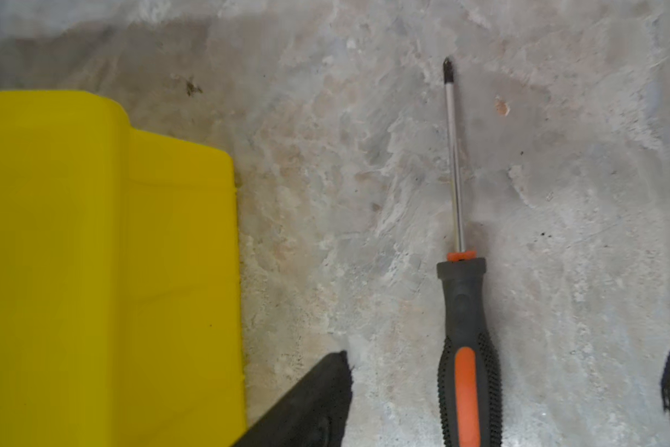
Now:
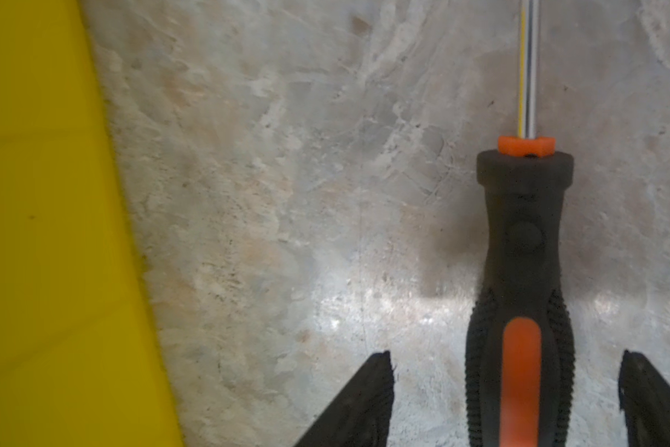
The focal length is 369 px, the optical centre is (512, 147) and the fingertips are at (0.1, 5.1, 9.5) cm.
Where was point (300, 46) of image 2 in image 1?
[346, 221]
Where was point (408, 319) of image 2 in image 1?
[404, 374]
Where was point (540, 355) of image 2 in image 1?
[475, 368]
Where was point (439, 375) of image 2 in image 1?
[426, 416]
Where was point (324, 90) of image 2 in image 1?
[357, 242]
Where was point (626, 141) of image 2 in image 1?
[517, 248]
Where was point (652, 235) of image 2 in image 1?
[542, 300]
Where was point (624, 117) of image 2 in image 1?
[514, 235]
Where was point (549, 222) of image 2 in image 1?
[475, 292]
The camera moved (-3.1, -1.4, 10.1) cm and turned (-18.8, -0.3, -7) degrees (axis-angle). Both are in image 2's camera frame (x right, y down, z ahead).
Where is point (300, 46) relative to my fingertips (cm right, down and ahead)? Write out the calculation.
Same point in image 1: (346, 221)
Lens distortion: small
With the camera's turn undone = (346, 221) rotated by (18.8, 0.3, 7) degrees = (348, 78)
Disparity in x = 348 - 300 = 48 px
Pixels from centre = 348 - 512 = -164 px
Depth = (focal length · move right - pixels from centre · move ahead) / disparity = (369 · (-3.1) - (-164) · 10.1) / 48 = (-1143.9 - (-1656.4)) / 48 = 512.5 / 48 = 10.7 cm
Right of the camera ≈ -6.1 cm
Down from the camera ≈ -2.8 cm
From the fingertips = (right, down, depth) - fingertips = (-6.1, -2.8, 10.7) - (0.1, 5.1, 9.5) = (-6.2, -7.9, 1.2) cm
Between the fingers? no
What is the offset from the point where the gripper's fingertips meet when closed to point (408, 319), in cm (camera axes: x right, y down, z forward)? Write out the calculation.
Same point in image 1: (404, 374)
Lens distortion: small, but non-square pixels can throw off triangulation
Depth ≈ 11.9 cm
Right of the camera ≈ -3.4 cm
Down from the camera ≈ 5.1 cm
From the fingertips = (right, down, depth) - fingertips = (-3.4, 5.1, 11.9) - (0.1, 5.1, 9.5) = (-3.5, 0.0, 2.4) cm
Between the fingers? no
